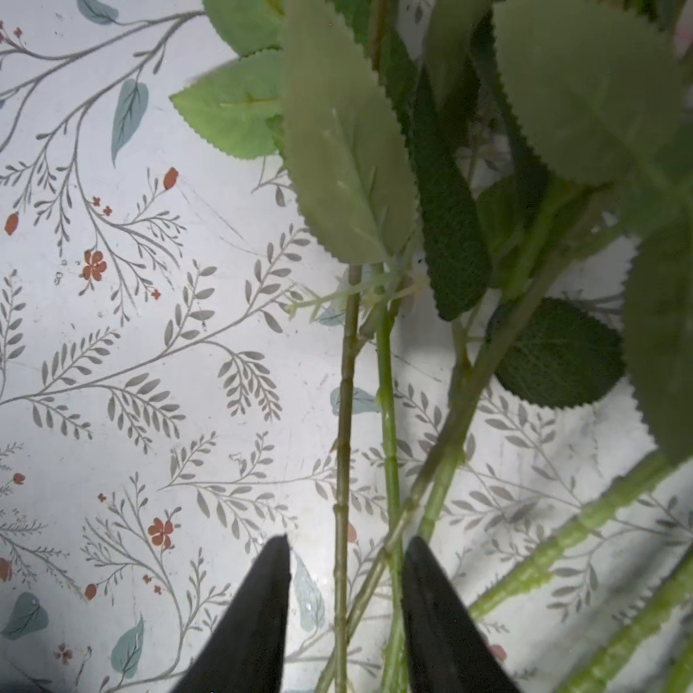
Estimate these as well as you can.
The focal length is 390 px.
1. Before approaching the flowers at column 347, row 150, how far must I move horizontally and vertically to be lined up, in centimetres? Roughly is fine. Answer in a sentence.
Getting the TCP in line with the flowers at column 347, row 150 takes 0 centimetres to the left and 8 centimetres up.
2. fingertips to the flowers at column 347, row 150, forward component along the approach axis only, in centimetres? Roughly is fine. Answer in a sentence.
The forward distance from the fingertips along the tool axis to the flowers at column 347, row 150 is 3 centimetres.
